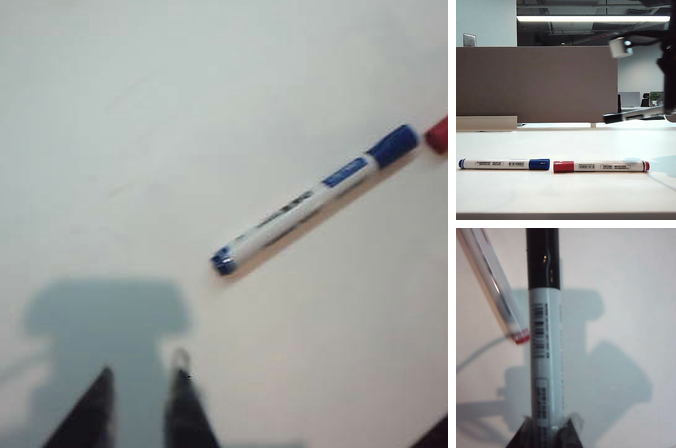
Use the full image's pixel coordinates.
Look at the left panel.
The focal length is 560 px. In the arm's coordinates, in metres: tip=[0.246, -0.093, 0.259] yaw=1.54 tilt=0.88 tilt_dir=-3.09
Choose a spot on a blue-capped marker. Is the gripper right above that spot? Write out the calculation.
Blue-capped marker: pixel (313, 198)
Where the gripper would land: (218, 388)
Error right in the picture ≈ 0.056 m
Error up in the picture ≈ 0.106 m
Picture right, in the arm's axes = (cos(yaw), sin(yaw)) = (cos(1.54), sin(1.54)) = (0.031, 1.000)
Picture up, in the arm's axes = (-sin(yaw), cos(yaw)) = (-1.000, 0.031)
Move = error right × picture right + error up × picture up = 0.056 × (0.031, 1.000) + 0.106 × (-1.000, 0.031) = (-0.104, 0.059) m
New position = tip + move = (0.246, -0.093) + (-0.104, 0.059) = (0.142, -0.034) m
Distance to move = √((-0.104)² + 0.059²) = 0.120 m
Lined up (within 0.02 m)? 0.120 ≥ 0.02, so no
